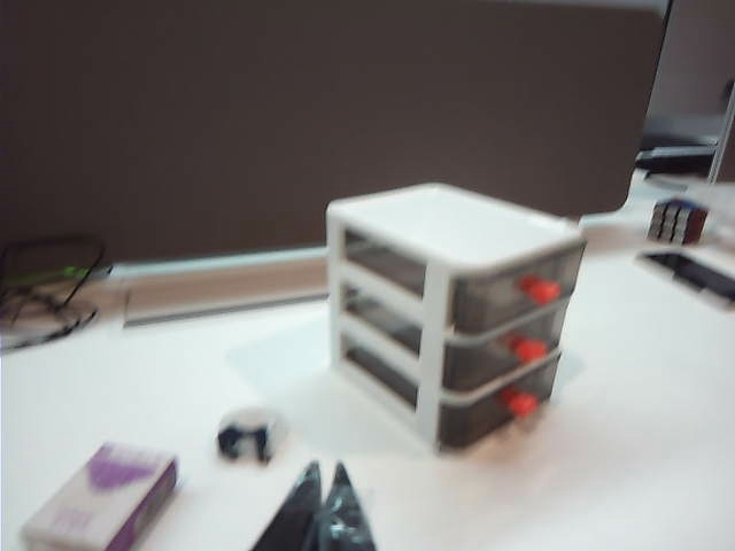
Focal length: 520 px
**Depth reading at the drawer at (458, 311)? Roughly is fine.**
about 13 in

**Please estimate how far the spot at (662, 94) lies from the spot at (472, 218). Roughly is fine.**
about 39 in

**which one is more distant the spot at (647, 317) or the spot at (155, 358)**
the spot at (647, 317)

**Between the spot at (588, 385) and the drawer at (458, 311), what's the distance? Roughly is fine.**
about 8 in

